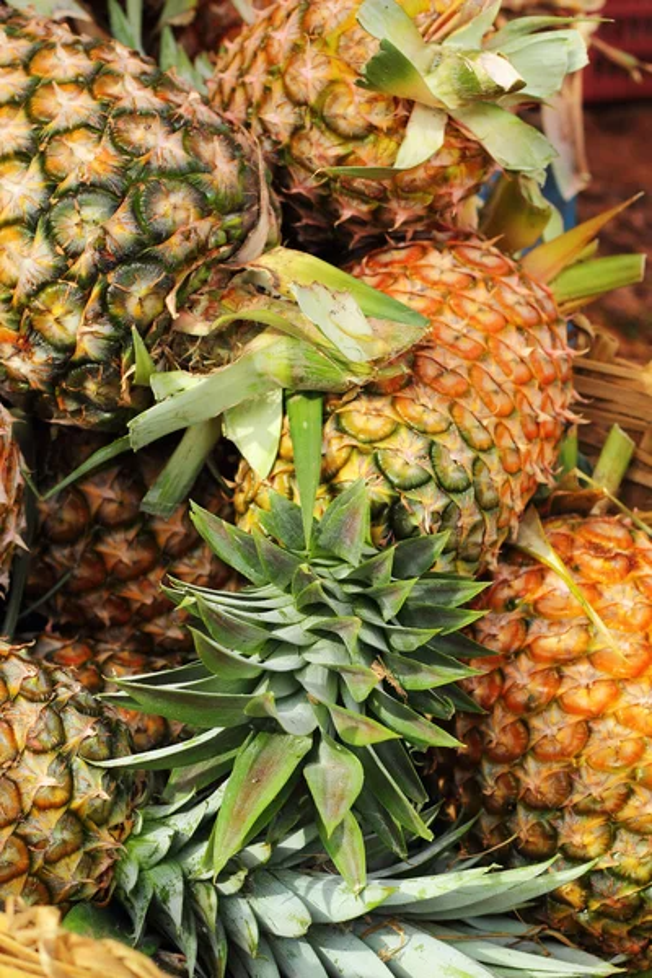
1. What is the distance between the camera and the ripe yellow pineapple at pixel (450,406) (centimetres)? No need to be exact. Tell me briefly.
Maybe 70 cm.
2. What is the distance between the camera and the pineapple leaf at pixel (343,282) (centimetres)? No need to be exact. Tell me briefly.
Maybe 71 cm.
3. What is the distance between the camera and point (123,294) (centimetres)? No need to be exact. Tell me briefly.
Maybe 68 cm.
